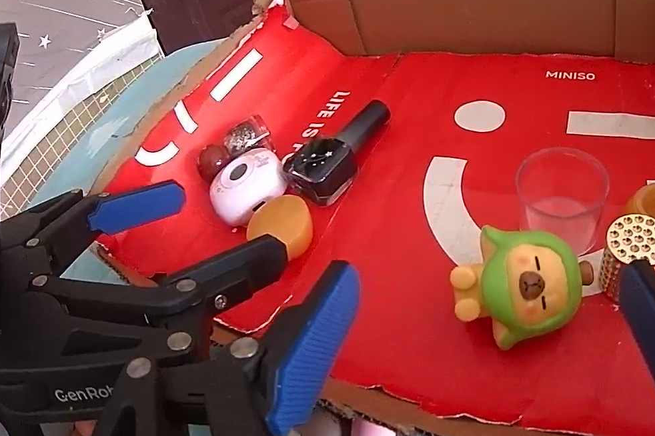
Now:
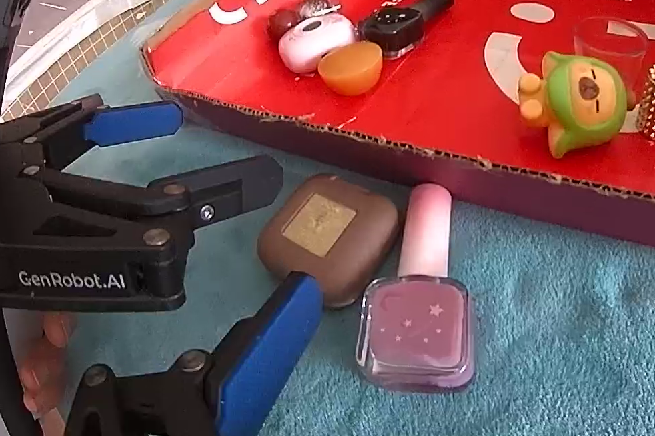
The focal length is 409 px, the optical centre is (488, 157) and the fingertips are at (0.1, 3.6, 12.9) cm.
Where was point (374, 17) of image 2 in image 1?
[301, 154]
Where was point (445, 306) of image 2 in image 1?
out of view
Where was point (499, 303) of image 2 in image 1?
out of view
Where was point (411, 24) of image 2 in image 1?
[339, 164]
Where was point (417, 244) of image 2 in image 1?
out of view
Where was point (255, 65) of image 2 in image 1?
[192, 213]
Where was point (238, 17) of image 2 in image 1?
[168, 154]
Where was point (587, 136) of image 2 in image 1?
[534, 331]
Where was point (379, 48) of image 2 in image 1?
[305, 204]
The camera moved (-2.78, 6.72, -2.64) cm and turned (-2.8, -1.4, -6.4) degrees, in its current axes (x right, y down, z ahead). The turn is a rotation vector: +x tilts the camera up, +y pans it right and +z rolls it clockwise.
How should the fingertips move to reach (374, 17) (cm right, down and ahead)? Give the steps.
Same point in image 1: (301, 154)
Lens distortion: too large to triangulate
Estimated depth ≈ 24.5 cm
Right of the camera ≈ -7.3 cm
Down from the camera ≈ -9.0 cm
Offset = (right, down, depth) - fingertips = (-7.3, -9.0, 24.5) - (0.1, 3.6, 12.9) = (-7.4, -12.6, 11.6) cm
Between the fingers? no
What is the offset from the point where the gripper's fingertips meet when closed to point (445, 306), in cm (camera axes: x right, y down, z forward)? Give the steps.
Same point in image 1: out of view, so can't triangulate
Estimated depth ≈ 11.8 cm
Right of the camera ≈ -1.3 cm
Down from the camera ≈ 4.5 cm
Offset = (right, down, depth) - fingertips = (-1.3, 4.5, 11.8) - (0.1, 3.6, 12.9) = (-1.4, 0.9, -1.1) cm
Between the fingers? yes
